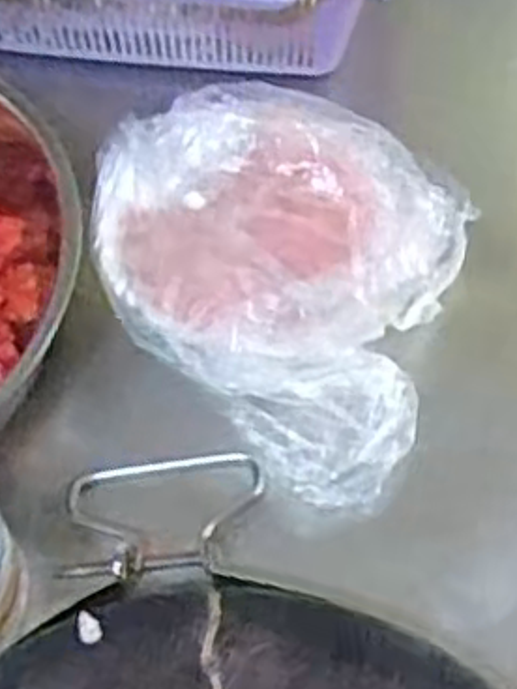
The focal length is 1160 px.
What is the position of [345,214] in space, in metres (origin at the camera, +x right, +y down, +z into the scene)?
(0.041, -0.061, 0.536)

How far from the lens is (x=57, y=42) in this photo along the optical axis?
66.3cm

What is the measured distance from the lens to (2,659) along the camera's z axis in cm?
47.5

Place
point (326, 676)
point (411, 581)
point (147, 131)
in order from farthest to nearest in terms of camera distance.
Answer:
point (147, 131), point (411, 581), point (326, 676)

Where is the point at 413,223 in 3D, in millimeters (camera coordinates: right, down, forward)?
(72, -56, 532)

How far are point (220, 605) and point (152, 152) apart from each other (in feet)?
0.728

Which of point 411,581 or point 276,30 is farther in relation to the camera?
point 276,30

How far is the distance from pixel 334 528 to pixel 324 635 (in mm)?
63

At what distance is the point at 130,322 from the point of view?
0.538 m

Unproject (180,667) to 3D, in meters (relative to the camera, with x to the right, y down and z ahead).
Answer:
(-0.030, 0.127, 0.477)

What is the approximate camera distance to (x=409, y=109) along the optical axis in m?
1.187

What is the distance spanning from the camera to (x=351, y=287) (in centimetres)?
52.0

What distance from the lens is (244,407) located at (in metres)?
0.529

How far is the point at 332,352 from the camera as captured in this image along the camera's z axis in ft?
1.737

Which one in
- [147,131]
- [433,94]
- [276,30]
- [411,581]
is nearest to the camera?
[411,581]

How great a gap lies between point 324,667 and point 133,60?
1.206 ft

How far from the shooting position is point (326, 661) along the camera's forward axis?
474 millimetres

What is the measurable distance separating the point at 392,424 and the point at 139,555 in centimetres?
12.8

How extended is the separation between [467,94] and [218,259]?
69.9 cm

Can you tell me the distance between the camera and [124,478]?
21.63 inches

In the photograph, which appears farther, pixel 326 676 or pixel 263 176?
pixel 263 176

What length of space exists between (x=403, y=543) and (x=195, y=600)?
99 mm

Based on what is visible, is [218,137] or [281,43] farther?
[281,43]
